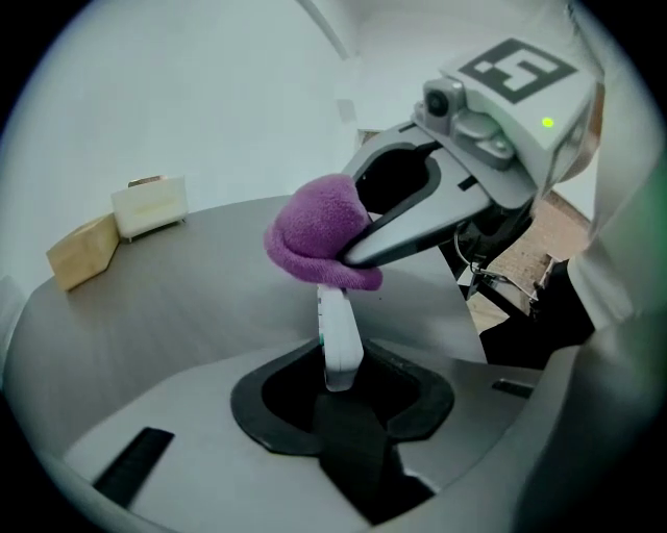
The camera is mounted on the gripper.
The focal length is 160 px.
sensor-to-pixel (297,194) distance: 0.09 metres
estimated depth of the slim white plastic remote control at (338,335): 0.08 metres
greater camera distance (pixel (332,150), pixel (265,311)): pixel (332,150)
